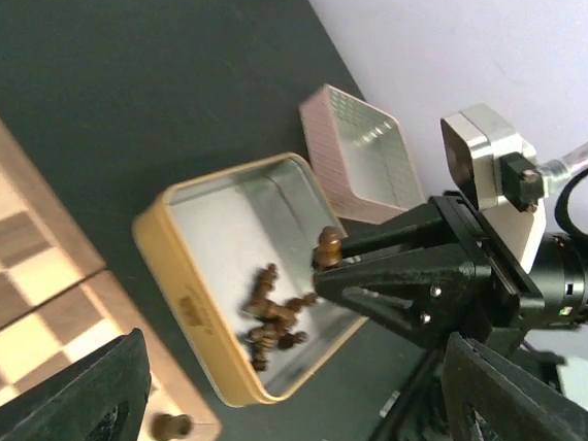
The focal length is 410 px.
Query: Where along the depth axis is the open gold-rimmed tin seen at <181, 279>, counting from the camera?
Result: I'd estimate 30.6 centimetres.
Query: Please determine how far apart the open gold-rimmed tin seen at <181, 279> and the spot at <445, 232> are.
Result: approx 19.1 centimetres
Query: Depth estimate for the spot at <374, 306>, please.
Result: The spot at <374, 306> sits about 22.9 centimetres away.
